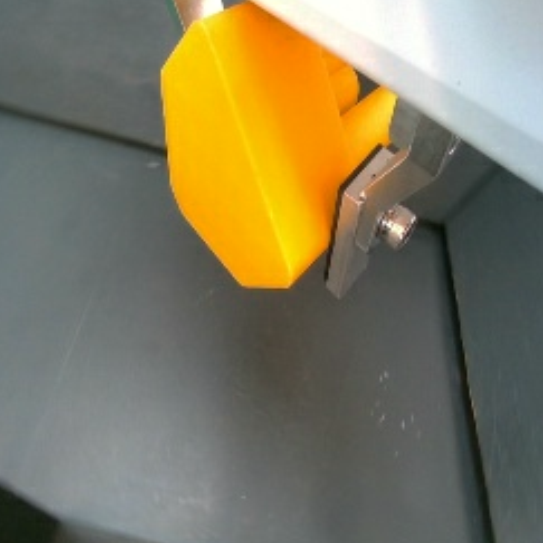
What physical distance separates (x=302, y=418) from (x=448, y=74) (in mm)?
173

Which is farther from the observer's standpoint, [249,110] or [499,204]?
[499,204]

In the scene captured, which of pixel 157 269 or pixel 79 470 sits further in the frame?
pixel 157 269

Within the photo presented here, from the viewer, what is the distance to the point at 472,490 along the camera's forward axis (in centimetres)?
20.3

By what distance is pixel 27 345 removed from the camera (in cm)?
20.5

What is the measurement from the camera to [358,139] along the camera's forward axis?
14.1 cm

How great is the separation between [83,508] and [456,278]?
262mm

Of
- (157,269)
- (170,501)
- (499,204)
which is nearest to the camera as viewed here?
(170,501)

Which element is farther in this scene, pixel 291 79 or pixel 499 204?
pixel 499 204

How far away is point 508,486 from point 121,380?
22.0 cm

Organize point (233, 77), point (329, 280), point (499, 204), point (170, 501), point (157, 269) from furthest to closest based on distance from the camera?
point (499, 204) → point (157, 269) → point (170, 501) → point (329, 280) → point (233, 77)

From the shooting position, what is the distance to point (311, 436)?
0.205m

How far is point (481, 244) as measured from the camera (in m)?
0.258

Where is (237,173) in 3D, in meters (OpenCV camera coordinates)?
(-0.011, -0.025, 0.116)

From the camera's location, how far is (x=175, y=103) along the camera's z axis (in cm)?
12.3

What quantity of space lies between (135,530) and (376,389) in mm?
151

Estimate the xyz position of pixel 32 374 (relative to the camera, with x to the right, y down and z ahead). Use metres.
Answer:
(-0.140, 0.045, 0.198)

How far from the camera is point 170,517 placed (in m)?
0.176

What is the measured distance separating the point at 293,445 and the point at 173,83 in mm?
156

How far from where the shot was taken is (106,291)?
0.229 meters

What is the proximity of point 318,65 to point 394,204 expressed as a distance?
45mm

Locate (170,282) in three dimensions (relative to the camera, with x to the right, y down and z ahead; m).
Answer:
(-0.069, 0.006, 0.239)

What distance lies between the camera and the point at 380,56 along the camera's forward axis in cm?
7.1
